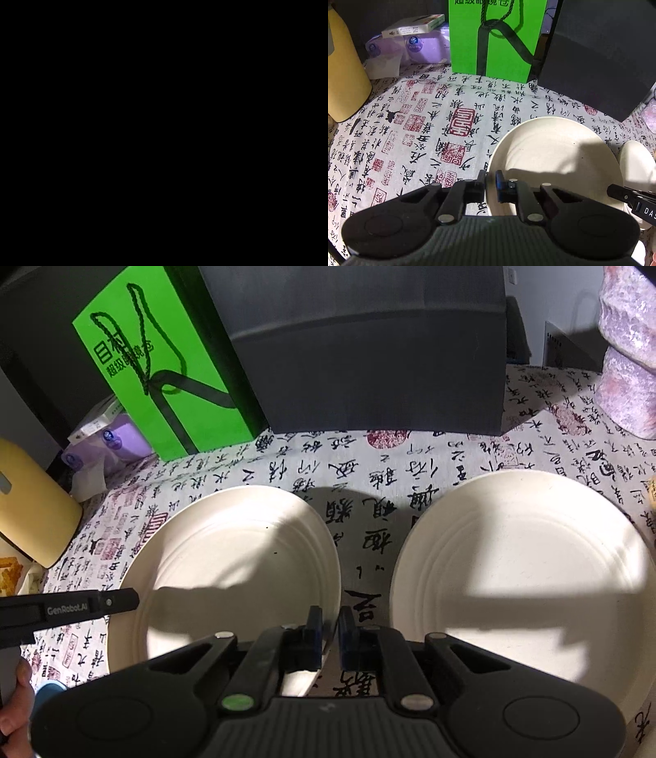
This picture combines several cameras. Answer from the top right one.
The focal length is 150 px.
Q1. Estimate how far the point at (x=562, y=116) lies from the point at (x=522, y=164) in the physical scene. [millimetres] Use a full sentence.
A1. Going straight from the point at (x=522, y=164) to the point at (x=562, y=116) covers 154 millimetres.

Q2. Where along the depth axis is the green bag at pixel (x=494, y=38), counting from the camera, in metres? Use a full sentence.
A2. In camera coordinates, the green bag at pixel (x=494, y=38) has a depth of 0.250 metres.

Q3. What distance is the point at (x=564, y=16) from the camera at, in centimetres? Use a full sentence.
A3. The point at (x=564, y=16) appears at a camera distance of 18.5 centimetres.

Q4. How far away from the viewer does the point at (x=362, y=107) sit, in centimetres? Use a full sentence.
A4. The point at (x=362, y=107) appears at a camera distance of 25.6 centimetres.

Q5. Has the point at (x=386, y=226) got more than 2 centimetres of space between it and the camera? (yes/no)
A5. yes

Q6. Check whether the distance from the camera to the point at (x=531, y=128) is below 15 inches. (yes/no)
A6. yes

